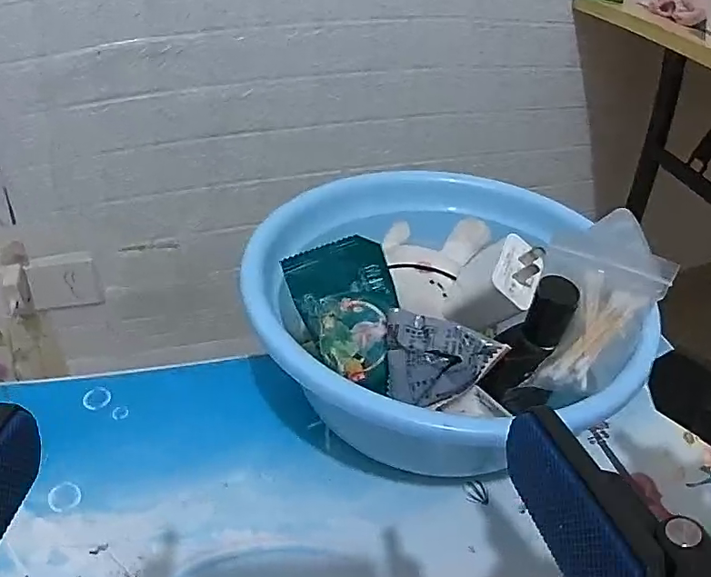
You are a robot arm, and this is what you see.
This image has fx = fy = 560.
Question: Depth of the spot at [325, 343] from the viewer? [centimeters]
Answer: 27.5

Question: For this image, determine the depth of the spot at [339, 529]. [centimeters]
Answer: 28.6

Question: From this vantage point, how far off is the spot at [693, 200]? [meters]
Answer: 1.180

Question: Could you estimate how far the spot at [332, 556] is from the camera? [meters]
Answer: 0.272

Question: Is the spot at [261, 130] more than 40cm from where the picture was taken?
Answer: Yes

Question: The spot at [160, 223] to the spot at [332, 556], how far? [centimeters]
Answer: 62.0

